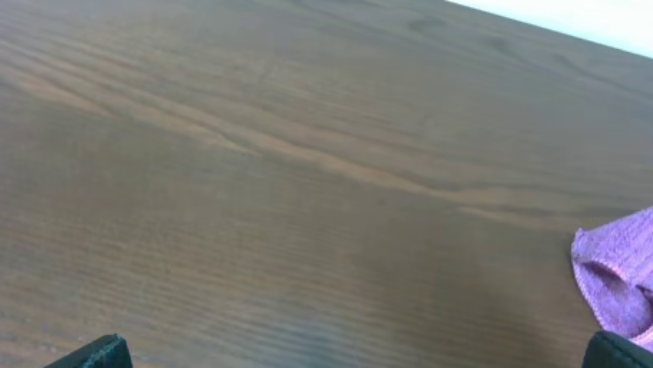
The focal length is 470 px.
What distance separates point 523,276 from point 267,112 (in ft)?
0.702

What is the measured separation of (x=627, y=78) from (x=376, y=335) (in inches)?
17.68

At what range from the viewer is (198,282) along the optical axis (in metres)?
0.249

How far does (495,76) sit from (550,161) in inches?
4.74

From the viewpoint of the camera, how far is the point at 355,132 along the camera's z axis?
356 mm

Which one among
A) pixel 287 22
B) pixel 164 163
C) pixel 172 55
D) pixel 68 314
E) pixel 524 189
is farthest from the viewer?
pixel 287 22

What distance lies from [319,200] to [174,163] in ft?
0.317

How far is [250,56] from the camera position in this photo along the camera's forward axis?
406 mm

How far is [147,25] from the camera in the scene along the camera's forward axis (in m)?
0.414

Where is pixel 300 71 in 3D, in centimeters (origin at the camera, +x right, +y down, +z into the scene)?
(-2.2, -9.6, 40.3)

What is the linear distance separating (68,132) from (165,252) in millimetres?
117

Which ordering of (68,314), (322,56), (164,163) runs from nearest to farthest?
(68,314) → (164,163) → (322,56)

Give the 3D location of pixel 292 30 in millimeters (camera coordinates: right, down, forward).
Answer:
(-32, -145, 448)

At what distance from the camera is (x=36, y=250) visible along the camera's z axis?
24.8 cm

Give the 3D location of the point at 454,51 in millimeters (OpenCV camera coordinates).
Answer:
(131, -136, 475)

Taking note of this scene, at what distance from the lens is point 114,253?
254 mm

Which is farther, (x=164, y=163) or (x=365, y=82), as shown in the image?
(x=365, y=82)

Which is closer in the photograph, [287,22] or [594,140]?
[594,140]

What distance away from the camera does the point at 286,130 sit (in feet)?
1.137

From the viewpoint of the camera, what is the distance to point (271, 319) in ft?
0.789

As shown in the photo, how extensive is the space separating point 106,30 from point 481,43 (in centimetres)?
36.5

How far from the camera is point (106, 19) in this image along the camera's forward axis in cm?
41.1

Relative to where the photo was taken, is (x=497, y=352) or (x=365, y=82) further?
(x=365, y=82)
